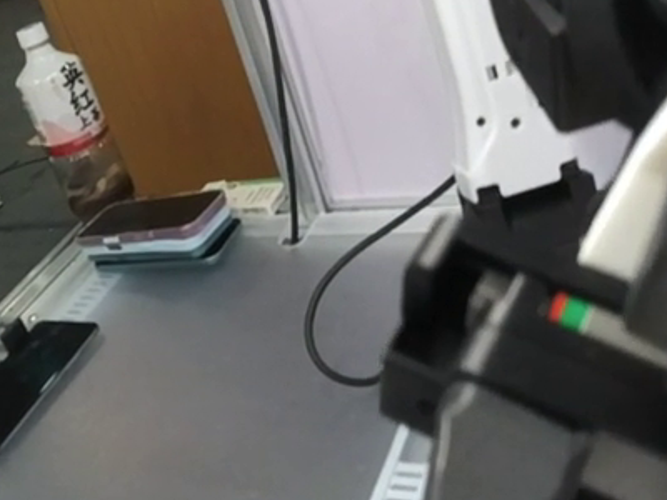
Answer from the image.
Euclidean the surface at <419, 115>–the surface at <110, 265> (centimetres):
33.6
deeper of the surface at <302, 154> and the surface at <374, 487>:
surface at <302, 154>
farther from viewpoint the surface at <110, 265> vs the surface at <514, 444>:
surface at <110, 265>
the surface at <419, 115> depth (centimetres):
73.5
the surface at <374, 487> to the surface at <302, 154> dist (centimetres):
36.2
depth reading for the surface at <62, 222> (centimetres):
295.2
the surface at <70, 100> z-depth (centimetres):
85.2
